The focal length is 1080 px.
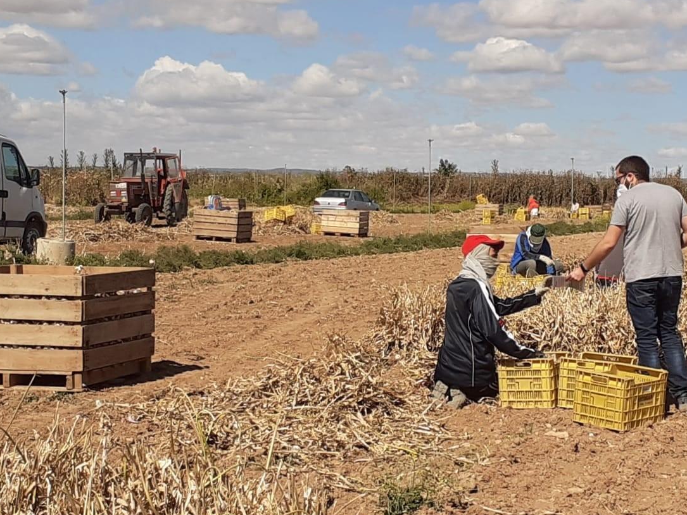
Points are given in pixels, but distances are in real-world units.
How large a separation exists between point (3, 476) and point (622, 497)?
3406 mm

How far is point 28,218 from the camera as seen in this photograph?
1740 centimetres

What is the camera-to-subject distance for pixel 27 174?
1733cm

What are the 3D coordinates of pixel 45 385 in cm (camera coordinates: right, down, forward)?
(-217, 94, 793)

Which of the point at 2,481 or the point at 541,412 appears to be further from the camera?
the point at 541,412

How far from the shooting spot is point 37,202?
17772 millimetres

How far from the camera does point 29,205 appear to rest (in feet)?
57.1

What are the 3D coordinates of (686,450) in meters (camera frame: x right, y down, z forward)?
(2.13, 1.19, 6.60)

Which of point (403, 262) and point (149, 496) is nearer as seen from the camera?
point (149, 496)

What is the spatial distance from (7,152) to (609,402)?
12299 mm

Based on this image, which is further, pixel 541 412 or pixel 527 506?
pixel 541 412

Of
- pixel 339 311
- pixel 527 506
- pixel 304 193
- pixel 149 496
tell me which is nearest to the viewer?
pixel 149 496

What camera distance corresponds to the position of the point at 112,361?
26.6 ft

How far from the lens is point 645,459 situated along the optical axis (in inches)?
249

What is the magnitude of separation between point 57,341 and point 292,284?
7.61 meters

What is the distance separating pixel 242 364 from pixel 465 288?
8.24 feet

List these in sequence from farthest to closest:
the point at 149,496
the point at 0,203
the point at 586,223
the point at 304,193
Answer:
the point at 304,193 > the point at 586,223 > the point at 0,203 > the point at 149,496

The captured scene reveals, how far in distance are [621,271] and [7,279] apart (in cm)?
570

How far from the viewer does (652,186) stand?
7492mm

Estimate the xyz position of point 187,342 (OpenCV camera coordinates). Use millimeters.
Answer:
(-1482, 809, 10288)

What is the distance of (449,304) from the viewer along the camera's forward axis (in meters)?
7.52

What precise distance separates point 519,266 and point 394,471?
3626mm

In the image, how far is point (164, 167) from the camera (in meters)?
28.7
